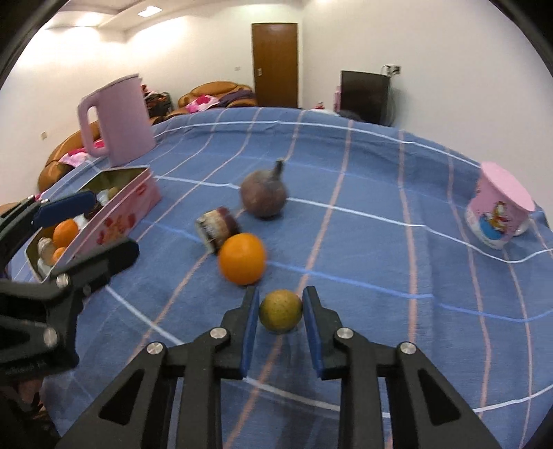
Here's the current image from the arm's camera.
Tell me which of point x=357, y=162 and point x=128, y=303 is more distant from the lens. point x=357, y=162
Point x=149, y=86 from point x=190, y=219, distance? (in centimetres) 472.6
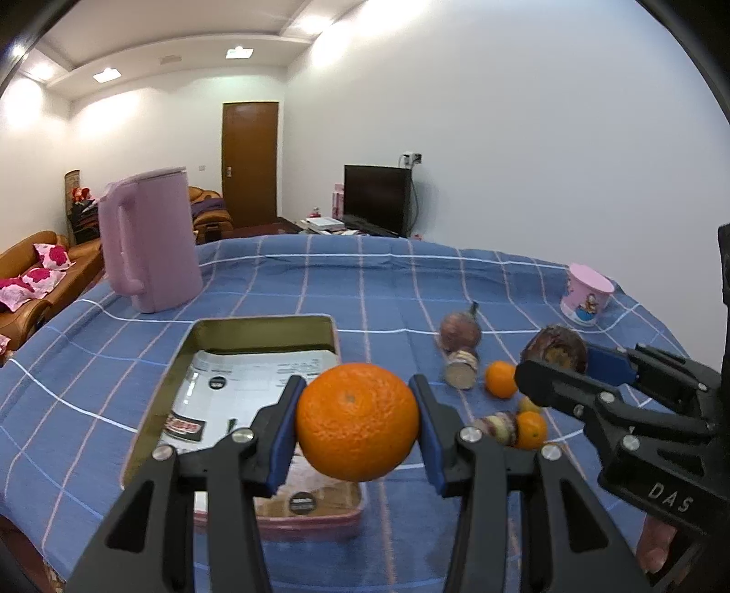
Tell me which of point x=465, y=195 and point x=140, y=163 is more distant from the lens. point x=140, y=163
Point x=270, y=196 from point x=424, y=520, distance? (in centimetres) 463.7
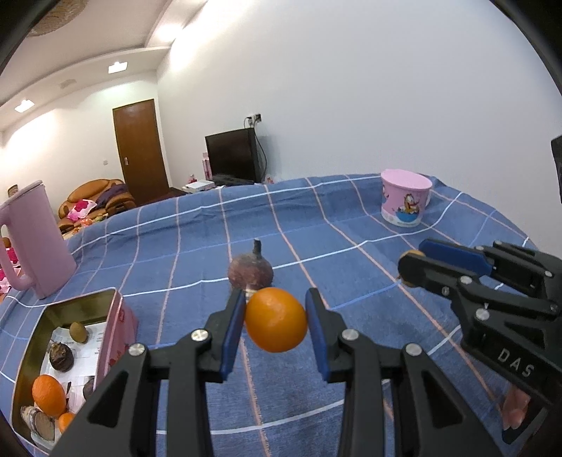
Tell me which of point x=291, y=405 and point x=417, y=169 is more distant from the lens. point x=417, y=169
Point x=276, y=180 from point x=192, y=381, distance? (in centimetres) 167.5
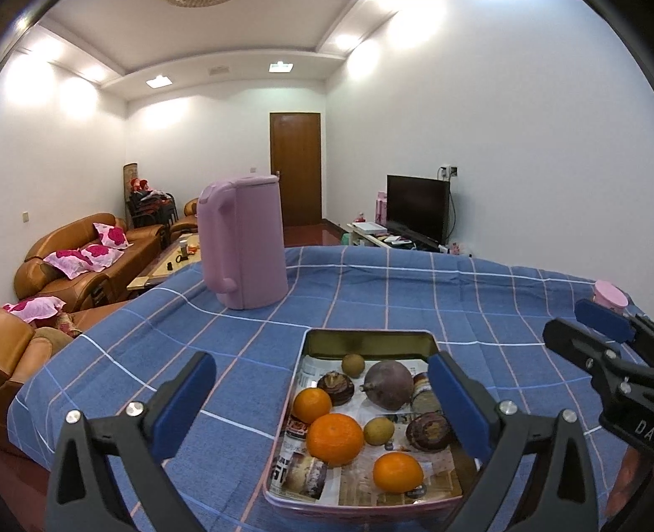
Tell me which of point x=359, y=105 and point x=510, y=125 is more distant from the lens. point x=359, y=105
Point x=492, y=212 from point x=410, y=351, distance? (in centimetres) 142.9
